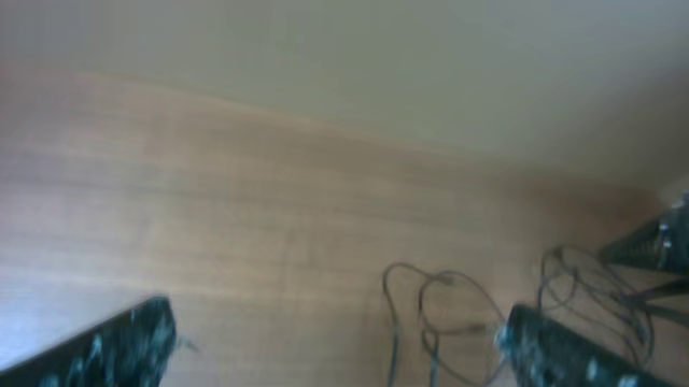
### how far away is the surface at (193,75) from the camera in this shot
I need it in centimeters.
Roughly 58.5 cm.

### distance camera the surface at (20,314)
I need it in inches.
About 11.9 in.

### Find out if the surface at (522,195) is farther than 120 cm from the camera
No

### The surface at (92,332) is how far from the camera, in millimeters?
Roughly 69 mm.

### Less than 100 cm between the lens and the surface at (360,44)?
Yes

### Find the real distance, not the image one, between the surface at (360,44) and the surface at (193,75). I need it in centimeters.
approx 28.5 cm

